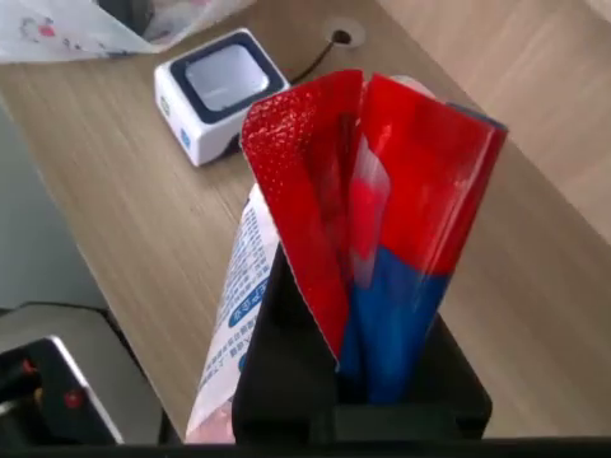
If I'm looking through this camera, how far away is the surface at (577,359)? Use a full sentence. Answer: The surface at (577,359) is at a depth of 42.9 centimeters.
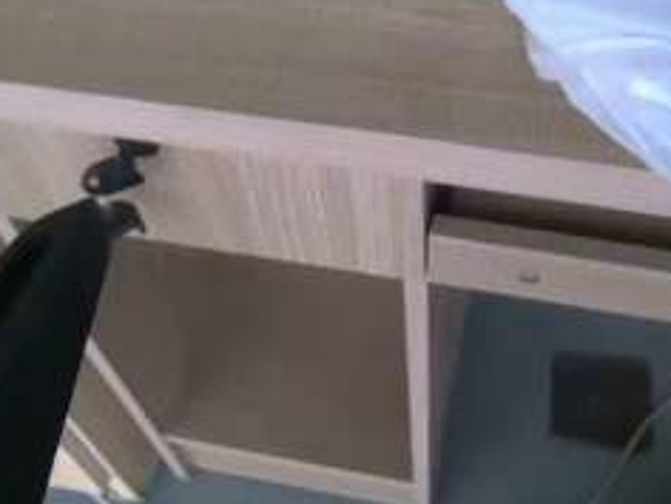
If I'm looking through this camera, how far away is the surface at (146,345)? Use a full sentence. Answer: The surface at (146,345) is at a depth of 85.5 centimeters.
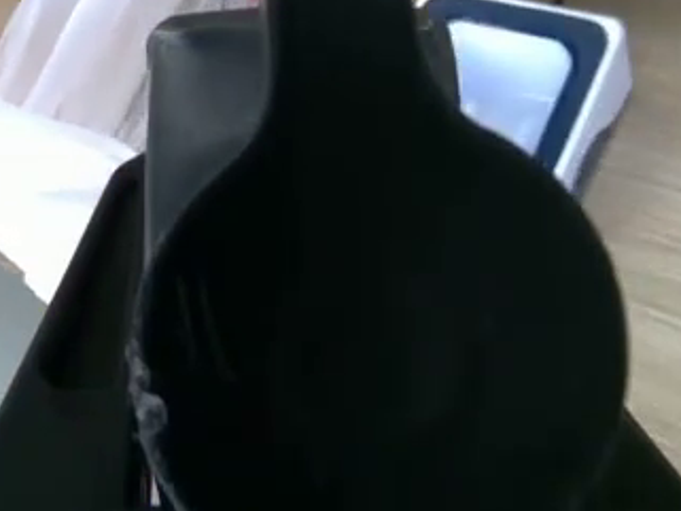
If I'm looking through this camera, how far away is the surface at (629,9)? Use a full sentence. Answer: The surface at (629,9) is at a depth of 37.8 centimeters.
